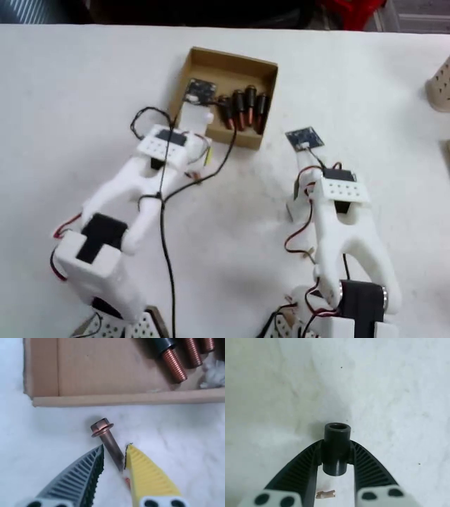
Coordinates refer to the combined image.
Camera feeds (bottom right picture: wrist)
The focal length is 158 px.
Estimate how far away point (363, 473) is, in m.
0.093
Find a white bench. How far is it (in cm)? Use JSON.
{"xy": [393, 390], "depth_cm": 12.0}
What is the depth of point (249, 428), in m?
0.129
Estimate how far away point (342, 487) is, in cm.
15.1
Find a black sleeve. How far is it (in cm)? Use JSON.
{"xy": [336, 433], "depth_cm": 10.7}
